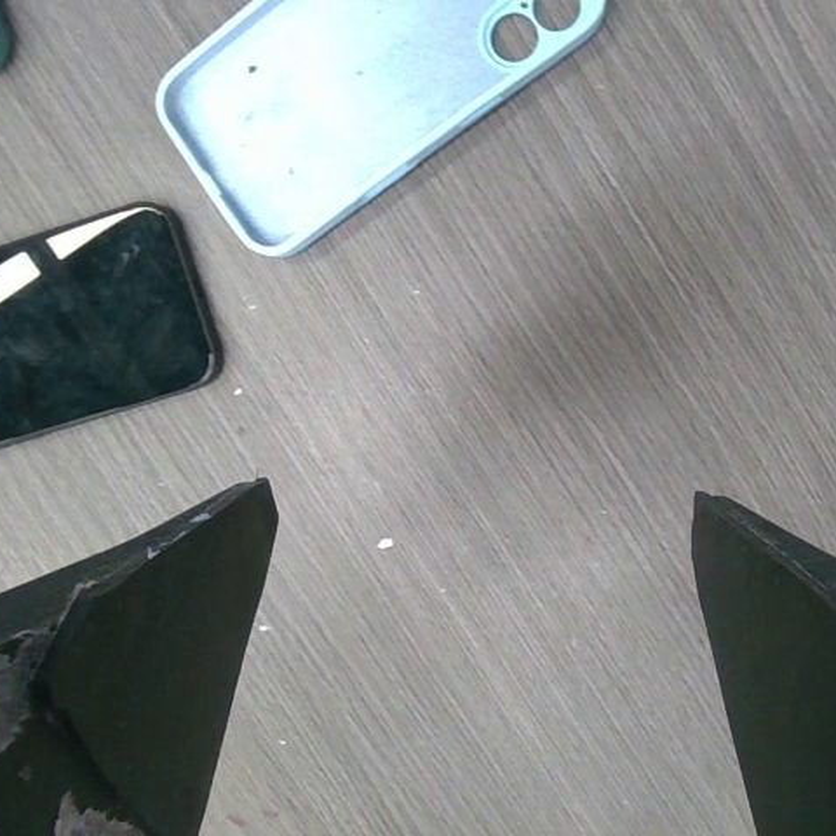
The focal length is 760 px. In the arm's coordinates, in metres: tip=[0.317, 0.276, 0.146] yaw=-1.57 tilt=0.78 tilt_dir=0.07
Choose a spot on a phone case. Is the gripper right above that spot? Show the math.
Phone case: at (328, 87)
Spot straight below the gripper: (509, 428)
Error right in the picture ≈ -0.065 m
Error up in the picture ≈ 0.121 m
Picture right, in the arm's axes = (cos(yaw), sin(yaw)) = (cos(-1.57), sin(-1.57)) = (0.001, -1.000)
Picture up, in the arm's axes = (-sin(yaw), cos(yaw)) = (1.000, 0.001)
Move = error right × picture right + error up × picture up = -0.065 × (0.001, -1.000) + 0.121 × (1.000, 0.001) = (0.121, 0.065) m
New position = tip + move = (0.317, 0.276) + (0.121, 0.065) = (0.438, 0.341) m
Distance to move = √(0.121² + 0.065²) = 0.137 m
Lined up (within 0.02 m)? 0.137 ≥ 0.02, so no
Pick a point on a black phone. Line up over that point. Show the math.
Black phone: at (51, 331)
Spot straight below the gripper: (509, 428)
Error right in the picture ≈ -0.173 m
Error up in the picture ≈ 0.035 m
Picture right, in the arm's axes = (cos(yaw), sin(yaw)) = (cos(-1.57), sin(-1.57)) = (0.001, -1.000)
Picture up, in the arm's axes = (-sin(yaw), cos(yaw)) = (1.000, 0.001)
Move = error right × picture right + error up × picture up = -0.173 × (0.001, -1.000) + 0.035 × (1.000, 0.001) = (0.035, 0.173) m
New position = tip + move = (0.317, 0.276) + (0.035, 0.173) = (0.352, 0.449) m
Distance to move = √(0.035² + 0.173²) = 0.177 m
Lined up to begin with (within 0.02 m)? 0.177 ≥ 0.02, so no
